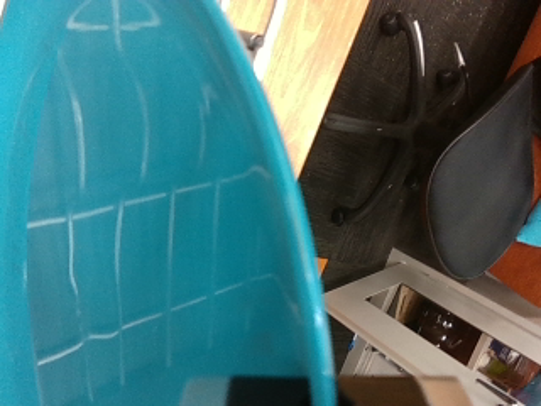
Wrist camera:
Measured from the camera, the closer of the spot at pixel (384, 315) and the spot at pixel (509, 17) is the spot at pixel (384, 315).
The actual distance between the spot at pixel (433, 110) and the spot at pixel (384, 315) is close to 2 feet.
The estimated depth of the spot at pixel (350, 298) from the camera is 5 feet.
From the viewpoint of this photo, the spot at pixel (357, 88) is 5 feet away.
For the spot at pixel (433, 110) versus the spot at pixel (364, 264), the deeper object is the spot at pixel (364, 264).
